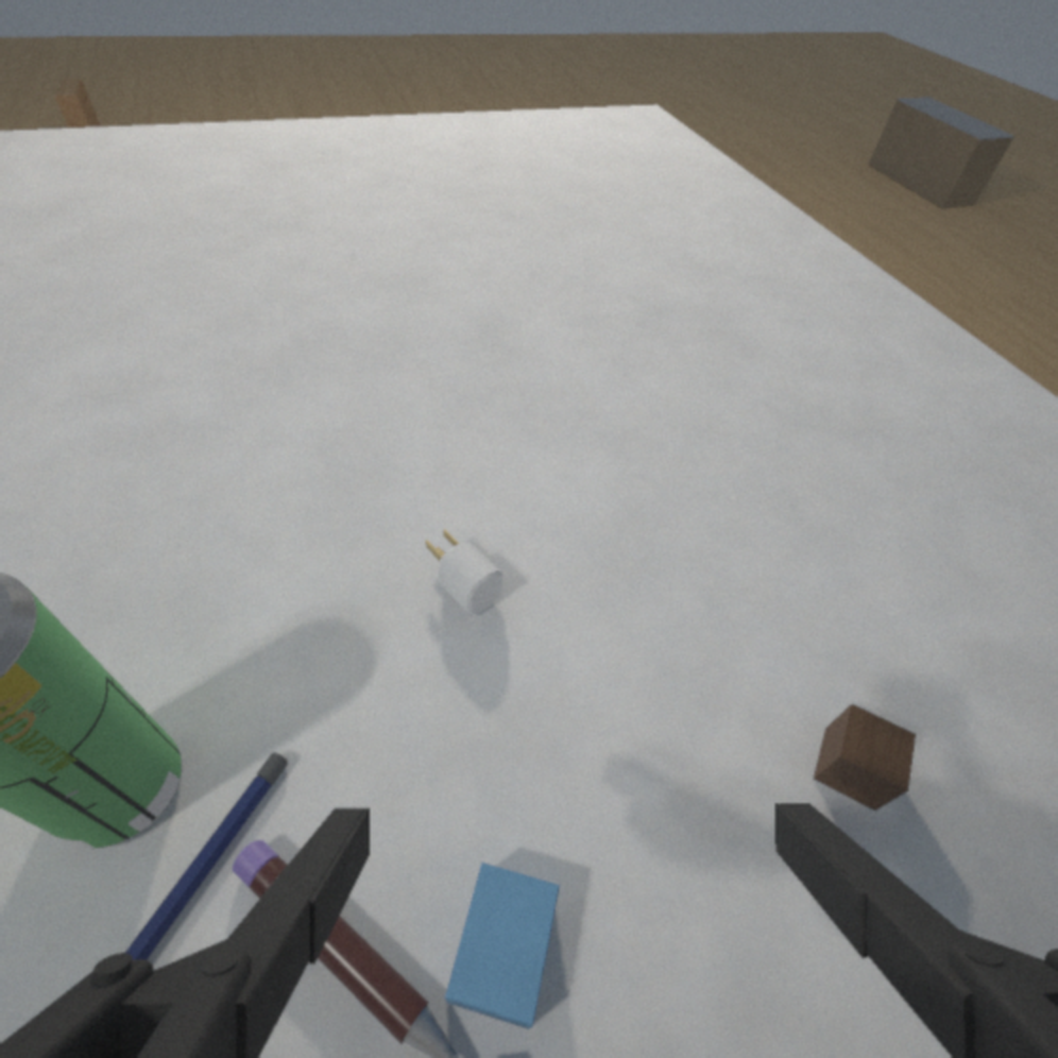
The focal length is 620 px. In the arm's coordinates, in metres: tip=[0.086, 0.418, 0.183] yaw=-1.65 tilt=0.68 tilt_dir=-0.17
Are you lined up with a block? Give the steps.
Block: at (503, 945)
Spot straight below the gripper: (534, 915)
Offset right in the image ≈ -0.012 m
Offset up in the image ≈ -0.009 m
Image right, in the arm's axes = (cos(yaw), sin(yaw)) = (cos(-1.65), sin(-1.65)) = (-0.079, -0.997)
Image up, in the arm's axes = (-sin(yaw), cos(yaw)) = (0.997, -0.079)
Move = offset right · image right + offset up · image up = -0.012 · (-0.079, -0.997) + (-0.009) · (0.997, -0.079) = (-0.008, 0.013) m
Target = tip + move = (0.086, 0.418) + (-0.008, 0.013) = (0.078, 0.431) m
Length of the move = √((-0.008)² + 0.013²) = 0.015 m
Lined up (within 0.02 m)? 0.015 < 0.02, so yes
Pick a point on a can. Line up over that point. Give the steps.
Can: at (74, 733)
Spot straight below the gripper: (534, 915)
Offset right in the image ≈ -0.160 m
Offset up in the image ≈ 0.044 m
Image right, in the arm's axes = (cos(yaw), sin(yaw)) = (cos(-1.65), sin(-1.65)) = (-0.079, -0.997)
Image up, in the arm's axes = (-sin(yaw), cos(yaw)) = (0.997, -0.079)
Move = offset right · image right + offset up · image up = -0.160 · (-0.079, -0.997) + 0.044 · (0.997, -0.079) = (0.057, 0.156) m
Target = tip + move = (0.086, 0.418) + (0.057, 0.156) = (0.143, 0.574) m
Length of the move = √(0.057² + 0.156²) = 0.166 m
Lined up to begin with (within 0.02 m)? 0.166 ≥ 0.02, so no
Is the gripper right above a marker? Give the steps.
Marker: at (358, 966)
Spot straight below the gripper: (534, 915)
Offset right in the image ≈ -0.066 m
Offset up in the image ≈ -0.014 m
Image right, in the arm's axes = (cos(yaw), sin(yaw)) = (cos(-1.65), sin(-1.65)) = (-0.079, -0.997)
Image up, in the arm's axes = (-sin(yaw), cos(yaw)) = (0.997, -0.079)
Move = offset right · image right + offset up · image up = -0.066 · (-0.079, -0.997) + (-0.014) · (0.997, -0.079) = (-0.009, 0.067) m
Target = tip + move = (0.086, 0.418) + (-0.009, 0.067) = (0.077, 0.485) m
Length of the move = √((-0.009)² + 0.067²) = 0.068 m
Lined up (within 0.02 m)? 0.068 ≥ 0.02, so no
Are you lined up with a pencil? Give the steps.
Pencil: at (206, 858)
Spot straight below the gripper: (534, 915)
Offset right in the image ≈ -0.135 m
Offset up in the image ≈ 0.023 m
Image right, in the arm's axes = (cos(yaw), sin(yaw)) = (cos(-1.65), sin(-1.65)) = (-0.079, -0.997)
Image up, in the arm's axes = (-sin(yaw), cos(yaw)) = (0.997, -0.079)
Move = offset right · image right + offset up · image up = -0.135 · (-0.079, -0.997) + 0.023 · (0.997, -0.079) = (0.034, 0.133) m
Target = tip + move = (0.086, 0.418) + (0.034, 0.133) = (0.120, 0.551) m
Length of the move = √(0.034² + 0.133²) = 0.137 m
Lined up (within 0.02 m)? 0.137 ≥ 0.02, so no
